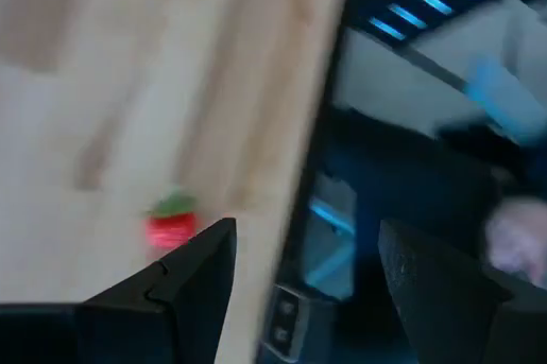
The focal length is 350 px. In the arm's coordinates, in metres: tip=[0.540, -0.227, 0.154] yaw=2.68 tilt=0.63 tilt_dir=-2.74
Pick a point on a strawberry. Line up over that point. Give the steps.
Strawberry: pixel (171, 225)
Where the gripper would land: (212, 225)
Offset right in the image ~ -0.028 m
Offset up in the image ~ 0.000 m
Image right, in the arm's axes = (cos(yaw), sin(yaw)) = (cos(2.68), sin(2.68)) = (-0.895, 0.445)
Image up, in the arm's axes = (-sin(yaw), cos(yaw)) = (-0.445, -0.895)
Move = offset right * image right + offset up * image up = -0.028 * (-0.895, 0.445) + 0.000 * (-0.445, -0.895) = (0.025, -0.012) m
Target = tip + move = (0.540, -0.227) + (0.025, -0.012) = (0.565, -0.239) m
Length of the move = sqrt(0.025**2 + (-0.012)**2) = 0.028 m
Lined up to begin with (within 0.02 m)? 0.028 >= 0.02, so no
